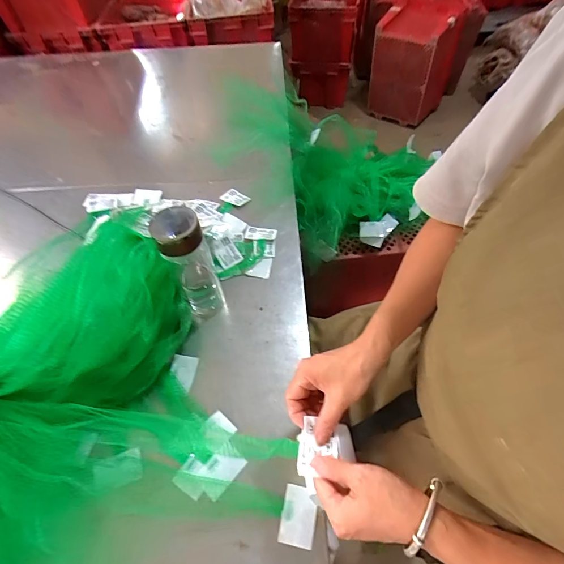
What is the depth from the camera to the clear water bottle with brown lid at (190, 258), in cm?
51.0
